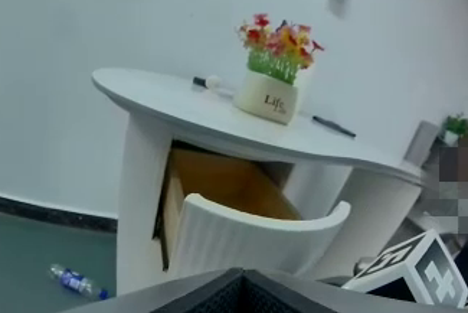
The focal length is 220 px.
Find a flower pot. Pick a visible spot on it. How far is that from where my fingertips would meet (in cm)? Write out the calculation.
Where the fingertips would meet: at (250, 263), depth ≈ 11.0 cm
Flower pot: at (262, 95), depth ≈ 38.8 cm
Forward = object depth - fingertip depth = 38.8 - 11.0 = 27.8 cm
Right of the fingertips ≈ 4.2 cm
Down from the fingertips ≈ -17.8 cm
Straight-line distance = √(forward² + right² + down²) = √(27.8² + 4.2² + (-17.8)²) = 33.3 cm
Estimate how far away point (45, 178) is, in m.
0.732
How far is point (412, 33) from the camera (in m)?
0.896
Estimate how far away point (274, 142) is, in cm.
25.7
